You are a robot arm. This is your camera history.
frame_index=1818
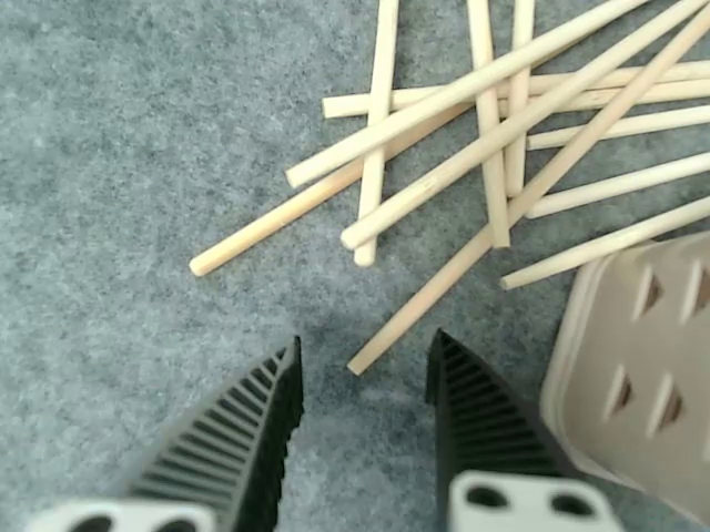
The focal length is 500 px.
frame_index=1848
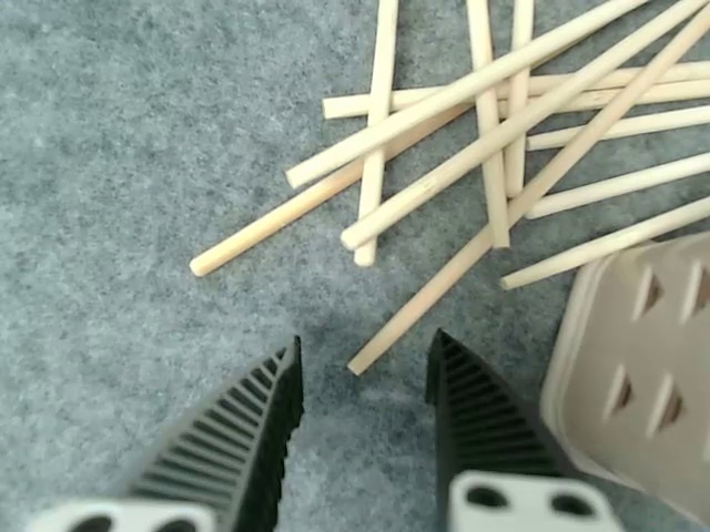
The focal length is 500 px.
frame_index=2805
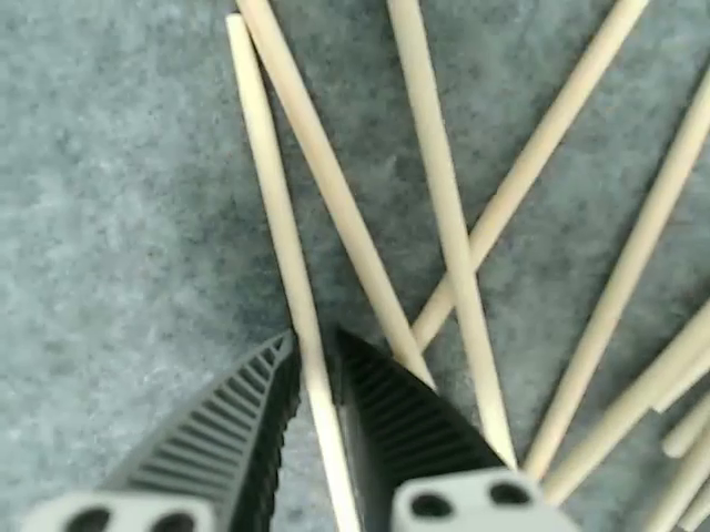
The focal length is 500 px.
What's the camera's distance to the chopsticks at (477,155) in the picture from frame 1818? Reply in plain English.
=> Somewhere near 11.0 centimeters.
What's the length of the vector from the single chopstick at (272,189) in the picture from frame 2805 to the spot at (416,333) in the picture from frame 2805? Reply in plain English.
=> It's about 5.3 centimeters.
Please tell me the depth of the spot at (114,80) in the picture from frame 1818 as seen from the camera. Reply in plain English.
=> Close to 12.0 centimeters.
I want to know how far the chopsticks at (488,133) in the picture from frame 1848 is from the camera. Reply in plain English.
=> It's roughly 11.2 centimeters from the lens.
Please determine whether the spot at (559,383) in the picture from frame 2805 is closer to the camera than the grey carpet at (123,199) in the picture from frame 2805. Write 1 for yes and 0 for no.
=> 0
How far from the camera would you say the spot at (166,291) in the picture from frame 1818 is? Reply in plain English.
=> Roughly 11.9 centimeters.
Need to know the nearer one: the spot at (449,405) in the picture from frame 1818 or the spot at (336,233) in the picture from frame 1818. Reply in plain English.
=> The spot at (449,405) in the picture from frame 1818 is closer.
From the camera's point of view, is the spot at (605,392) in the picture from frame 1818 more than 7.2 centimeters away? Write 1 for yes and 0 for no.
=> 1
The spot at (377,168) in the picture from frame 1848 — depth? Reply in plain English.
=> 11.1 centimeters, roughly.
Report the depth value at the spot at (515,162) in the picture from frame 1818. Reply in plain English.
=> It's roughly 11.6 centimeters from the lens.
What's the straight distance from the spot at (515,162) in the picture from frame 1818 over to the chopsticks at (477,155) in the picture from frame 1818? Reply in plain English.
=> Somewhere around 1.2 centimeters.
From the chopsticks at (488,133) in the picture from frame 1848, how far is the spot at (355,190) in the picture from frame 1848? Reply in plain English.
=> Approximately 3.3 centimeters.
